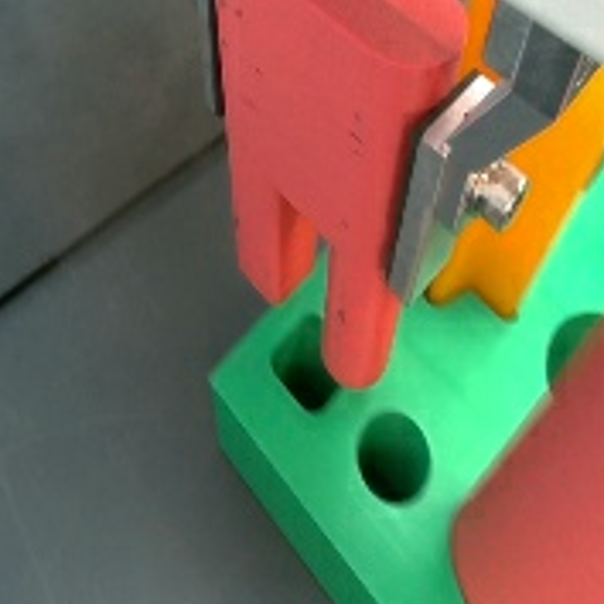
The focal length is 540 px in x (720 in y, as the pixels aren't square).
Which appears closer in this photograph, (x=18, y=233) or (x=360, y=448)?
(x=360, y=448)

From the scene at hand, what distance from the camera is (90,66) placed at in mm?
269

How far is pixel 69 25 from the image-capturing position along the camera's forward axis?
0.26 metres

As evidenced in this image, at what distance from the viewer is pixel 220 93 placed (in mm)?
173

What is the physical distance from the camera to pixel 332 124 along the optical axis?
13.4cm

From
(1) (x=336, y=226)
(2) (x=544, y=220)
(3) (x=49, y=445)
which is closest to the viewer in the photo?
(1) (x=336, y=226)

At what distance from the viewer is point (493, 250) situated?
0.21 m

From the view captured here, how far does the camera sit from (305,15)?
122 mm

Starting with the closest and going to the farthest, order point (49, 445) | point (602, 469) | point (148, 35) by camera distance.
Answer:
point (602, 469), point (49, 445), point (148, 35)

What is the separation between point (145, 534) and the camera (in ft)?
0.74

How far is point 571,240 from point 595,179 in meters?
0.03

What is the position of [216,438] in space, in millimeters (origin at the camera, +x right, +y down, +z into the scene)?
(-39, 47, 245)

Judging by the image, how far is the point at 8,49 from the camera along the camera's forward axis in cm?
24.9

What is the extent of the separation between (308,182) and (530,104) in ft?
0.22

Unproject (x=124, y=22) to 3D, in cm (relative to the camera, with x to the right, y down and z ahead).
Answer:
(-9.4, -11.1, 27.5)

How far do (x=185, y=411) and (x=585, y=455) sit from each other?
0.18 m

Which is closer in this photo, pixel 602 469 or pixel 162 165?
pixel 602 469

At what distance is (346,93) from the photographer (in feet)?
0.41

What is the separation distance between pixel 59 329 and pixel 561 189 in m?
0.23

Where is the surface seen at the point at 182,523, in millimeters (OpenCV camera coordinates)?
(-51, 71, 229)

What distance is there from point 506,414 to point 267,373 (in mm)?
90

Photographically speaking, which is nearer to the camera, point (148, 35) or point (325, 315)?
point (325, 315)

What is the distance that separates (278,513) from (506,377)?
0.323 feet
